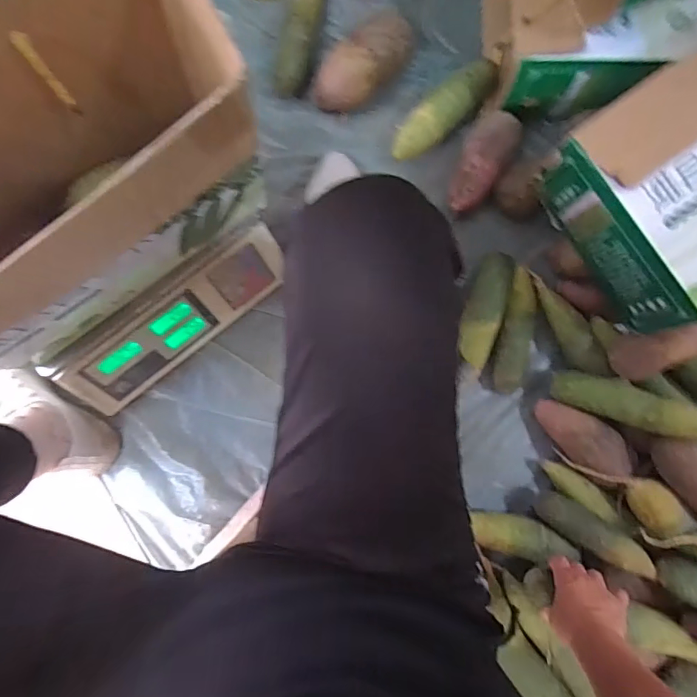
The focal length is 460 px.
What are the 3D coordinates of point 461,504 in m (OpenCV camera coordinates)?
(0.093, 0.128, 0.376)

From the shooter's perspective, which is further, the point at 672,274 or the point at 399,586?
the point at 672,274

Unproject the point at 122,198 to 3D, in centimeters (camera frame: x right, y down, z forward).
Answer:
(-16.4, -10.9, 33.2)

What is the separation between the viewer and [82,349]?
1.901 feet

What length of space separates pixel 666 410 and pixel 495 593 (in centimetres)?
35.3

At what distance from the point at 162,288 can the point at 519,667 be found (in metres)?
0.686

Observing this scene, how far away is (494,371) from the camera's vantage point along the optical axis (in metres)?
0.712

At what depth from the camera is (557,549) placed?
0.675 m

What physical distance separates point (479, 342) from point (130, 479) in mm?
555

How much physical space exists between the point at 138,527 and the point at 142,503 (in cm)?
3.4

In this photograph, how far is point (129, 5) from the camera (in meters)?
0.380

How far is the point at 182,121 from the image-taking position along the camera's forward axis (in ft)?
1.067

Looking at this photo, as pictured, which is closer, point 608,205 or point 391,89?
point 608,205

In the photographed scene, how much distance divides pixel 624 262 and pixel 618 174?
0.374ft

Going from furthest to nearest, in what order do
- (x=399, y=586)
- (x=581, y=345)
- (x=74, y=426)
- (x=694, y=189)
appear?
(x=581, y=345)
(x=74, y=426)
(x=694, y=189)
(x=399, y=586)

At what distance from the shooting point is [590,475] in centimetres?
68.0

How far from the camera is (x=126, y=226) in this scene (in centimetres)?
37.1

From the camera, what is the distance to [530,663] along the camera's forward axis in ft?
2.039

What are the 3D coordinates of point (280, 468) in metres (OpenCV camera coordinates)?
(-0.055, 0.097, 0.369)

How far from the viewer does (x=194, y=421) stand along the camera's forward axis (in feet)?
2.222

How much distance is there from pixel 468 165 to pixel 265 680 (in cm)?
66.0

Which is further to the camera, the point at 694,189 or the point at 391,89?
the point at 391,89

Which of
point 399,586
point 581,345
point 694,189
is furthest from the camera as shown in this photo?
point 581,345
